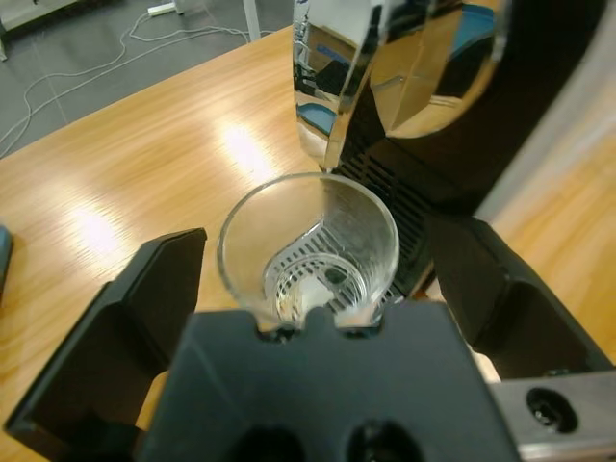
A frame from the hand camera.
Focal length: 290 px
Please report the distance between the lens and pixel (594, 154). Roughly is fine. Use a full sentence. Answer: Pixel (594, 154) lies at roughly 11 inches from the camera.
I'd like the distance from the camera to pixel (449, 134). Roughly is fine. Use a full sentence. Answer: Pixel (449, 134) sits 3 inches from the camera.
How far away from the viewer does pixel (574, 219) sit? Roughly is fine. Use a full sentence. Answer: From the look of it, pixel (574, 219) is 9 inches from the camera.
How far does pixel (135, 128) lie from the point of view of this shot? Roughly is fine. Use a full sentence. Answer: In this image, the depth of pixel (135, 128) is roughly 13 inches.
